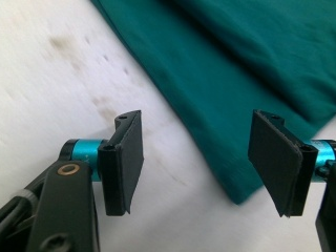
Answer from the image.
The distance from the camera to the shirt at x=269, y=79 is 6.8 in.
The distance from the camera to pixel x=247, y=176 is 4.5 in.
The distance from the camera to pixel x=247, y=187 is 4.4 in.
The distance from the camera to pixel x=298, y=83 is 7.1 in.
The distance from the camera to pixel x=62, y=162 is 2.8 in.
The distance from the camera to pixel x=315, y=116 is 6.9 in.
